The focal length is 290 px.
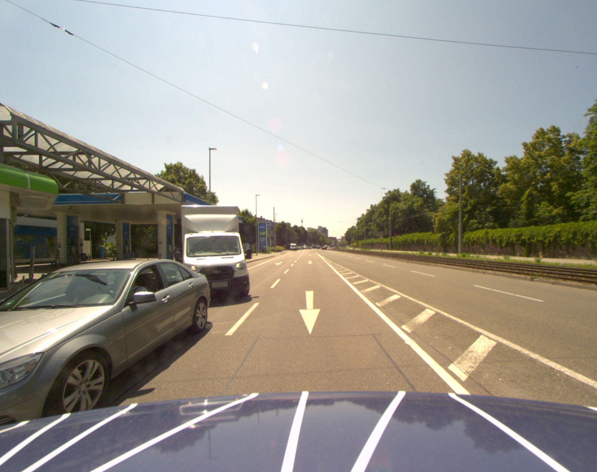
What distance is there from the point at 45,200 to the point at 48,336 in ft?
33.8

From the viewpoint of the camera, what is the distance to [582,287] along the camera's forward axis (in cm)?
1048

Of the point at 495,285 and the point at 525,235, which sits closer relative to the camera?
the point at 495,285

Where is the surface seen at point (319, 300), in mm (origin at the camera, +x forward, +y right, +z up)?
(8724, 647, -1993)

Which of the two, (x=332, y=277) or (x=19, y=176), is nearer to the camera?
(x=19, y=176)

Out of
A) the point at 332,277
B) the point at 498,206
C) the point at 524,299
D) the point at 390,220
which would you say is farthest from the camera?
the point at 390,220

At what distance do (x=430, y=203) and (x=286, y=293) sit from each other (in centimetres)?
7258

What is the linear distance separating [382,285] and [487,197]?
1438 inches

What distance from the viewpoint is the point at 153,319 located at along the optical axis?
387 cm

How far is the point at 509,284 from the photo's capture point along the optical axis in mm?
11149

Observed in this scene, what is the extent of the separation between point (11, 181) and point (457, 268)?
70.8 ft

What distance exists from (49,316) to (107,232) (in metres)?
50.9

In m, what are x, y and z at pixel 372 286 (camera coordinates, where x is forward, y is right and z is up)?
(11.05, 2.91, -1.99)

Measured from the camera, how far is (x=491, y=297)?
27.7ft

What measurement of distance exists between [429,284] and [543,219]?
1243 inches

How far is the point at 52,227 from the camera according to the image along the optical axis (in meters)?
30.7

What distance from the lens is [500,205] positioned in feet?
122

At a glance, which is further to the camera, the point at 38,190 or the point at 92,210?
the point at 92,210

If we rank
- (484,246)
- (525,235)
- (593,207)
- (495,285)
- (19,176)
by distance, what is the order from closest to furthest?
1. (19,176)
2. (495,285)
3. (593,207)
4. (525,235)
5. (484,246)

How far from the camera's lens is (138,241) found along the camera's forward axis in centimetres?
5309

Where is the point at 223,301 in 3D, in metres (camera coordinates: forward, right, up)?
(9.28, -2.45, -2.13)

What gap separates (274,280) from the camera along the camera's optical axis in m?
14.1

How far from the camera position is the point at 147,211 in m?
25.2
